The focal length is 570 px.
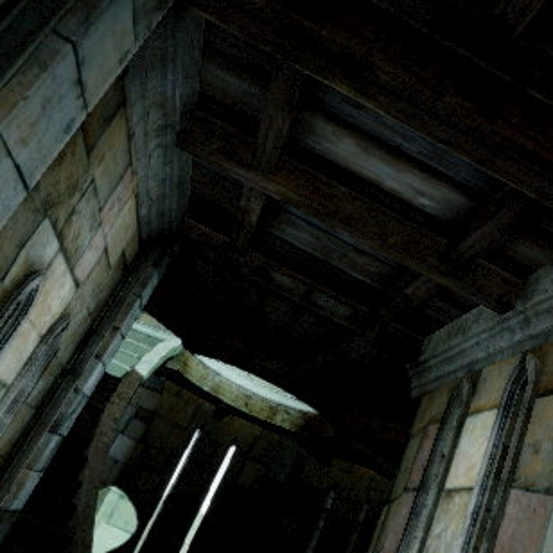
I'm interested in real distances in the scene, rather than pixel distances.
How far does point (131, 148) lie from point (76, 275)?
1014mm

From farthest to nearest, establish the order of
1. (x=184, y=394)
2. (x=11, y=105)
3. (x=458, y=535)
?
(x=184, y=394) > (x=458, y=535) > (x=11, y=105)

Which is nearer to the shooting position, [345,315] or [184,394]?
[345,315]

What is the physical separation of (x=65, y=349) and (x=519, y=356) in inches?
146

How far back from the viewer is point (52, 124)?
248 centimetres

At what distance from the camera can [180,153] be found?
468cm

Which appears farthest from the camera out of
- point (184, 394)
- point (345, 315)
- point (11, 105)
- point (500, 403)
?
point (184, 394)

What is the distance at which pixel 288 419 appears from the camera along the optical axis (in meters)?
11.2

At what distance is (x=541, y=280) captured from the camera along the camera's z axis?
13.5 ft

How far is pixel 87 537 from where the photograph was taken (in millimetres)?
7504

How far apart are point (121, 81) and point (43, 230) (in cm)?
96

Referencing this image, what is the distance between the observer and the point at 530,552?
9.82 feet

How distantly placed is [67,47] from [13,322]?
6.23ft

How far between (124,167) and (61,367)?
6.52 ft

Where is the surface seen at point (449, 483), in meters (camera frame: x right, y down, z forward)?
(1.36, 1.63, 4.31)

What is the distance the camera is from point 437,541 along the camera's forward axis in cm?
404

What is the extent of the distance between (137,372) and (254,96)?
270 inches

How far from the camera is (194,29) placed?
361 centimetres

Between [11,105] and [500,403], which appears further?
[500,403]

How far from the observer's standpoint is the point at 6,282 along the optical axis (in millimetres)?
3271

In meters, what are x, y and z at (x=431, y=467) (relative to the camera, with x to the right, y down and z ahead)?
(1.33, 1.64, 4.71)

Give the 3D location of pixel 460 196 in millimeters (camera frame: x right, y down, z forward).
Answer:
(1299, -543, 3970)

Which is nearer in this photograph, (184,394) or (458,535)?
(458,535)
